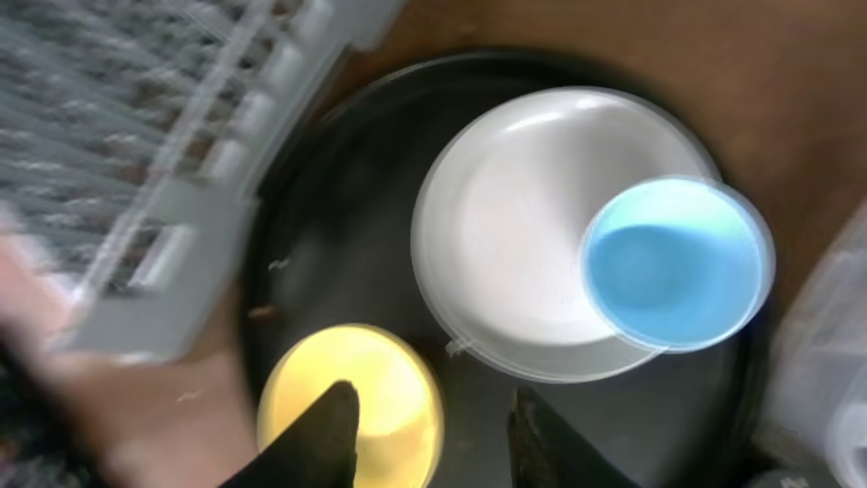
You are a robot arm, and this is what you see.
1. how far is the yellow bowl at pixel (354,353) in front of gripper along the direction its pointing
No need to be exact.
The yellow bowl is 19 centimeters ahead.
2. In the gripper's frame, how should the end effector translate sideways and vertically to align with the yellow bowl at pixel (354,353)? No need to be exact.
The in-plane displacement from the gripper axis to the yellow bowl at pixel (354,353) amounts to 6 centimeters to the left and 13 centimeters down.
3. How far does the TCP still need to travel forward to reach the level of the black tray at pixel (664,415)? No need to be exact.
Estimated 13 centimeters.
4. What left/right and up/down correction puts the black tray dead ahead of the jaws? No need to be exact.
That's 14 centimeters to the right and 14 centimeters down.
